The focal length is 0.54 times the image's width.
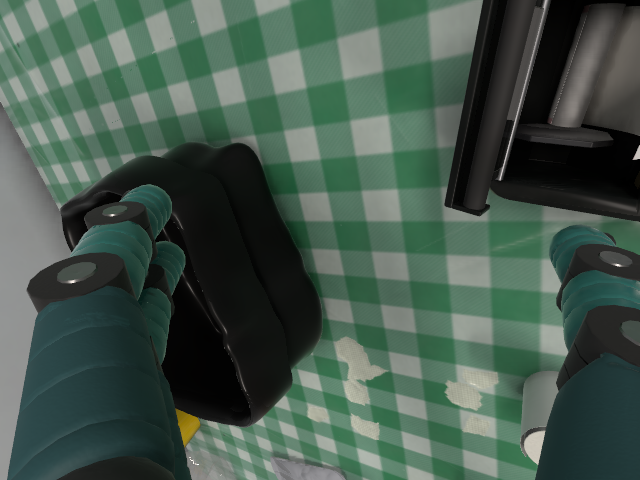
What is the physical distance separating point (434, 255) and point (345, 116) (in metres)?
0.132

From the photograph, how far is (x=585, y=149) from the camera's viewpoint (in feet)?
0.672

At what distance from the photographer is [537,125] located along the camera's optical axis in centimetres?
20.9

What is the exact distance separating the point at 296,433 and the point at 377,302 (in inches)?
11.69

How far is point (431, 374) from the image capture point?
0.345 meters

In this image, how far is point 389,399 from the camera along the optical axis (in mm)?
389

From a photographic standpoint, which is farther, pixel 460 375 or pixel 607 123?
pixel 460 375

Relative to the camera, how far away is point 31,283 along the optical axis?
2.77 inches

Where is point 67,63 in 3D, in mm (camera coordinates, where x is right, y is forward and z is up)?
(-288, 403, 201)

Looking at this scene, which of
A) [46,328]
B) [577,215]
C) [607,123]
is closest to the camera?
[46,328]

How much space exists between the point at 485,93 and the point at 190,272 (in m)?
0.414

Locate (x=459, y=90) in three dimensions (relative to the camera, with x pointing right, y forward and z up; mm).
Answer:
(91, 230, 97)

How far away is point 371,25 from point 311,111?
0.247 ft

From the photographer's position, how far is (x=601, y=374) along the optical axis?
64 mm

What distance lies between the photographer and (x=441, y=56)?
0.227 m

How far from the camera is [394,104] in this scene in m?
0.253

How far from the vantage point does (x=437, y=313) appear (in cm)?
31.1

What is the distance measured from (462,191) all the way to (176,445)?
13.8 cm

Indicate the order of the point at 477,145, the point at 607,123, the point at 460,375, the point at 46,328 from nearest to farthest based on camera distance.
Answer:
the point at 46,328 < the point at 477,145 < the point at 607,123 < the point at 460,375

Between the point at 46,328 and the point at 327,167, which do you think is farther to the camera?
the point at 327,167

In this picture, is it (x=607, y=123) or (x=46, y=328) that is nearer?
(x=46, y=328)

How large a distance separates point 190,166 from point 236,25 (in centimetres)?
12.1

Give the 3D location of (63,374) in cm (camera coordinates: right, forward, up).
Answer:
(-3.7, 5.0, -1.9)
